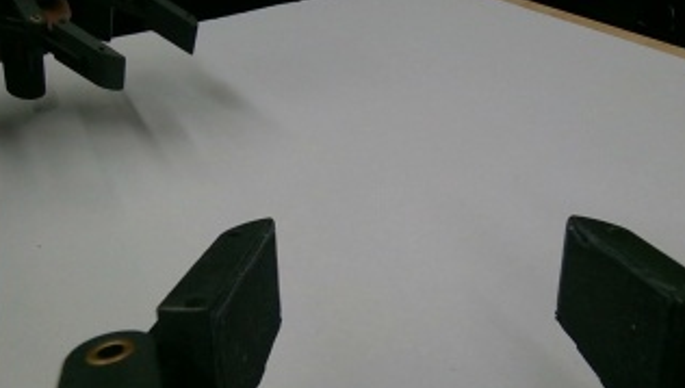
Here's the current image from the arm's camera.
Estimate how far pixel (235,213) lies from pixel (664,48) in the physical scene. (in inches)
16.8 in
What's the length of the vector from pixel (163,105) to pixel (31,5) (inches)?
4.5 in
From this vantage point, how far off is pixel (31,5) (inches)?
10.7 in
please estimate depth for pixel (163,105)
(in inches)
14.9 in
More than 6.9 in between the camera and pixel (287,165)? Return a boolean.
true
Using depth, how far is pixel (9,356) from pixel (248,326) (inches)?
7.2 in
